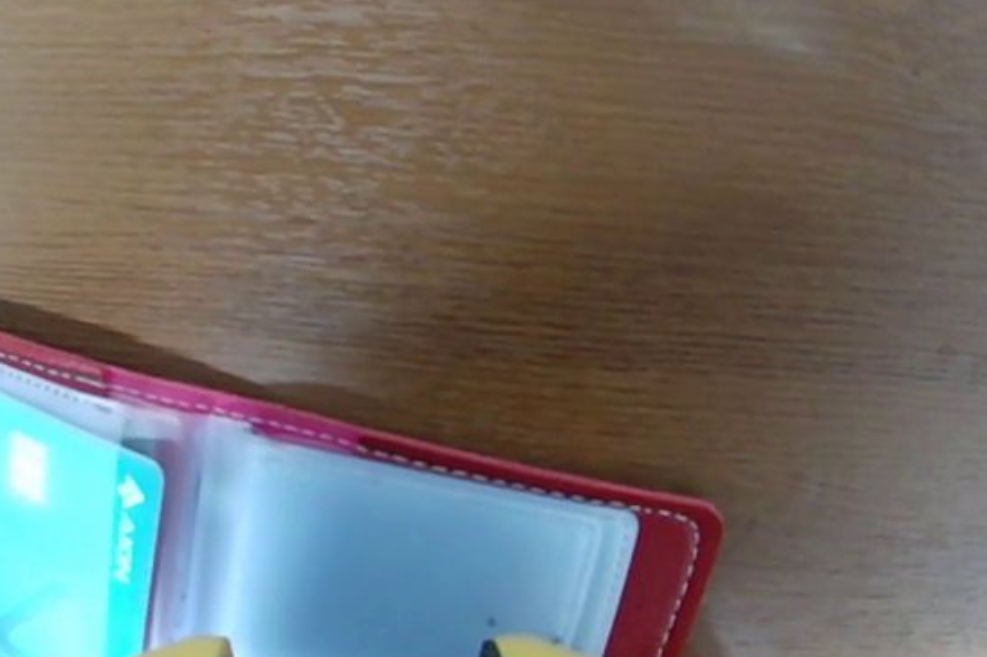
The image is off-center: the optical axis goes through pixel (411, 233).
<question>Roughly where is the red wallet relative to the camera, in m? Use x forward, y right, z down for the axes and give x, y, z.</question>
<answer>(0.110, 0.032, 0.047)</answer>
<question>Where is the teal card located with respect to the camera? Answer as x, y, z in m, with axes x forward, y right, z down.</question>
<answer>(0.124, -0.064, 0.046)</answer>
